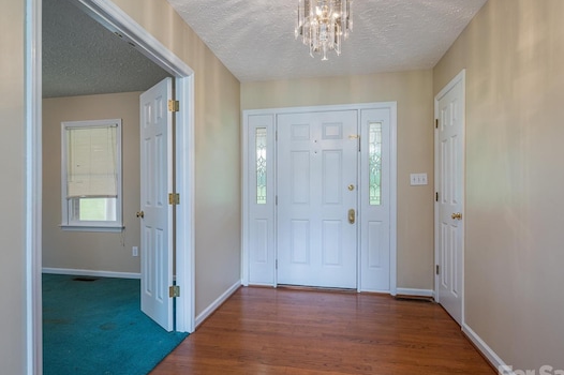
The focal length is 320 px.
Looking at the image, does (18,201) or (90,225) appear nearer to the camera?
(18,201)

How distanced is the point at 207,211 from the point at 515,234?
2.22 m

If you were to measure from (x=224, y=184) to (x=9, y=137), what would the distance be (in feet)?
7.28

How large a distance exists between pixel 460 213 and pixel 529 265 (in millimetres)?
946

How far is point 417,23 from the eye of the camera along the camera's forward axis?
2558mm

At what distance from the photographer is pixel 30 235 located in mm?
1184

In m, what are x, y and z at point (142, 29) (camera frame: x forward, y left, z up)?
(1.91, 0.84, 0.94)

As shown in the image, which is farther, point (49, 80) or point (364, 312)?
point (49, 80)

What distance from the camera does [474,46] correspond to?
2.49m

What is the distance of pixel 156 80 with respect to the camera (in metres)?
3.74

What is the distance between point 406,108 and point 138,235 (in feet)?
11.7

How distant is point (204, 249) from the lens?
2.78m

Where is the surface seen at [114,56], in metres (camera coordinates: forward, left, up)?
(2.98, 1.57, 1.23)

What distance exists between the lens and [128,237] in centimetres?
408

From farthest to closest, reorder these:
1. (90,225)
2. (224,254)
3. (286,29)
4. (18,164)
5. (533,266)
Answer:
(90,225), (224,254), (286,29), (533,266), (18,164)

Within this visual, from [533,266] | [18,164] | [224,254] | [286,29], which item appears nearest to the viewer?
[18,164]

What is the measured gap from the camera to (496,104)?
7.01 feet

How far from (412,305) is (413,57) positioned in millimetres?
2410

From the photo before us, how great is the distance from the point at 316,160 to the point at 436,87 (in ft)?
4.56

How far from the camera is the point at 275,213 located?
12.2ft

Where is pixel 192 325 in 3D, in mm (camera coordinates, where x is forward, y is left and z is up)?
(2499, 720, -1107)

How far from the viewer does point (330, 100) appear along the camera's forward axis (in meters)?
3.66
